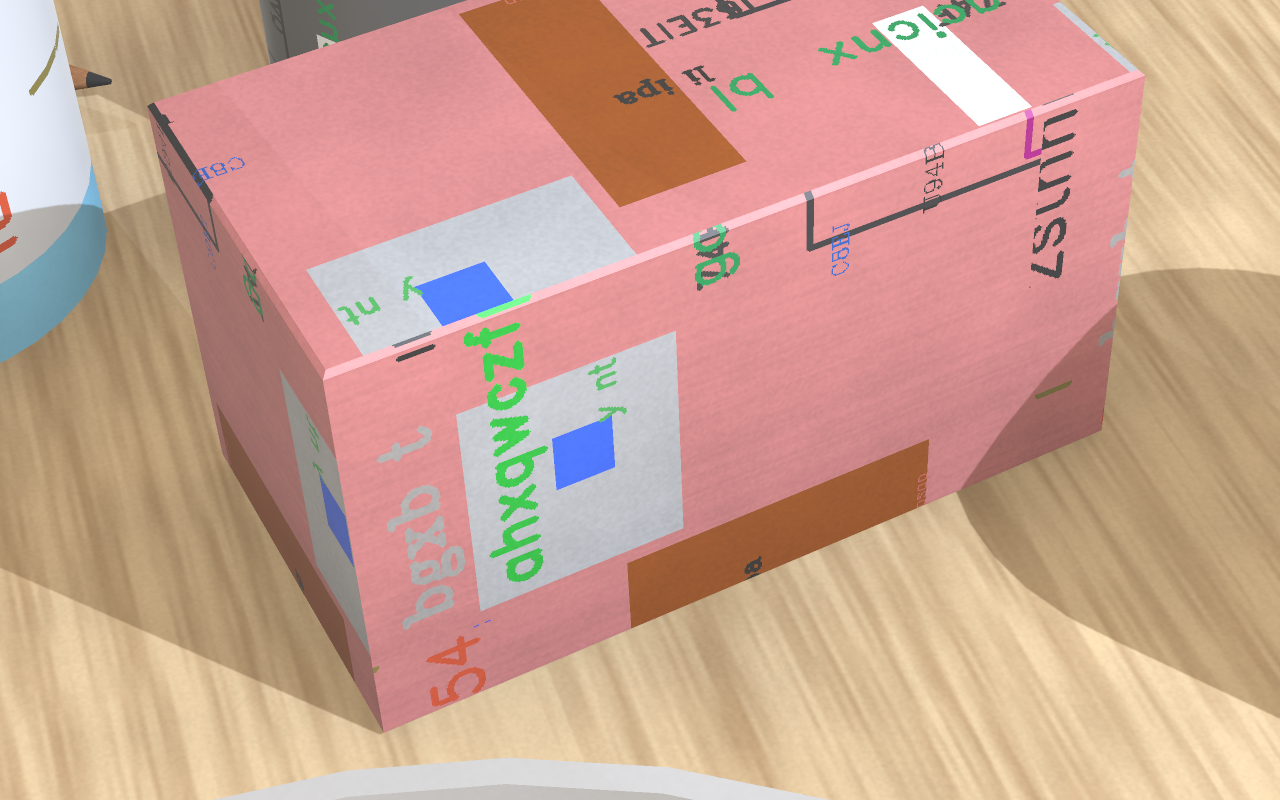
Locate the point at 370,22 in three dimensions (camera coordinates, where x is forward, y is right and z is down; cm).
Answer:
(40.2, -4.3, -6.0)

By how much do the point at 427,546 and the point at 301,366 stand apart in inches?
1.31

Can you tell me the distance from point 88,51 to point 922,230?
0.657 feet

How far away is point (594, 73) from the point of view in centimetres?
34.7

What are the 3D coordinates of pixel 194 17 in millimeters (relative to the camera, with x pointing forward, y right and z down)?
(482, -85, -73)

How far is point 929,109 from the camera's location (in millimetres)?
338

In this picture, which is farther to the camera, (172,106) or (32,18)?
(32,18)

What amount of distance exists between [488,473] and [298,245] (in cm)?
3.9

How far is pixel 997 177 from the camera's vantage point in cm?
34.2

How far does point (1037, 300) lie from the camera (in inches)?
14.28

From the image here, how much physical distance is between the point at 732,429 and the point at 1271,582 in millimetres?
85

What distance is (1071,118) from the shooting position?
0.342m

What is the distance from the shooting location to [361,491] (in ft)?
1.052

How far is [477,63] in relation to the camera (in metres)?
0.350

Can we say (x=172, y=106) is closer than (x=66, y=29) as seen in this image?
Yes

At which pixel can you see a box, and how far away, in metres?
(638,299), 0.323 metres

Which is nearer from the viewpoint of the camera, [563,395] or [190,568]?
[563,395]

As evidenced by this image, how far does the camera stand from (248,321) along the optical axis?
1.101 feet
